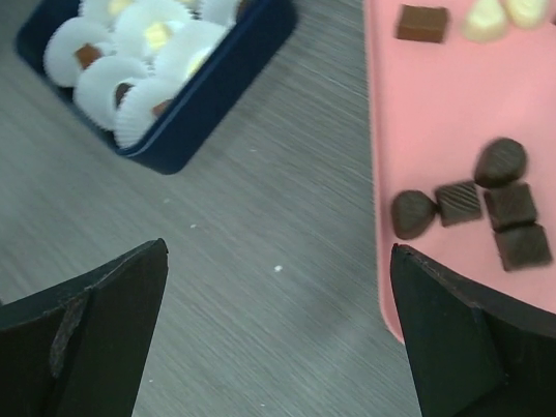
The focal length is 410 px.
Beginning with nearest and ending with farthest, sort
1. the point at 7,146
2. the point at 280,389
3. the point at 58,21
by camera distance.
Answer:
1. the point at 280,389
2. the point at 58,21
3. the point at 7,146

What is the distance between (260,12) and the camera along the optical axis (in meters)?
0.286

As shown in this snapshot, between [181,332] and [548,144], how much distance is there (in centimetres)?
29.0

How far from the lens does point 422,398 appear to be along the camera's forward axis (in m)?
0.114

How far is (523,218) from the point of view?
24.1 cm

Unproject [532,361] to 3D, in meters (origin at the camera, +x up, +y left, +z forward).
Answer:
(-0.024, -0.041, 0.064)

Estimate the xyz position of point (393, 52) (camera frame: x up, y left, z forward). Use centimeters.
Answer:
(11.7, -8.7, 29.9)

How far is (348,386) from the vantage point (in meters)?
0.270

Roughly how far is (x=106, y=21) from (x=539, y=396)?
0.429m

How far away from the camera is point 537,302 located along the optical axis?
9.58 inches

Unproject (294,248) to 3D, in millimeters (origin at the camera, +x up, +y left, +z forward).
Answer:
(-30, -12, 299)

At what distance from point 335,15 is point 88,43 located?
0.234m

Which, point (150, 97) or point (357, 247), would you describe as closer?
point (357, 247)

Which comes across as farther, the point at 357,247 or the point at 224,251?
the point at 224,251

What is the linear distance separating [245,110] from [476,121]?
17.4 centimetres

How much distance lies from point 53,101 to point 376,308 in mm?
363

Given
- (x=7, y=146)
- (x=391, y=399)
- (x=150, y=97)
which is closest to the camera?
(x=391, y=399)

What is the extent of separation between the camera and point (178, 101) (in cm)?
28.9

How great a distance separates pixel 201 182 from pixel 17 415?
0.888 ft

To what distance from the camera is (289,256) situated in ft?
0.981

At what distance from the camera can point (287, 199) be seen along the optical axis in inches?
12.11

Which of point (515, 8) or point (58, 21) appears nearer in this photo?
point (515, 8)

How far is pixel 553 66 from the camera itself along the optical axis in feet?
0.865
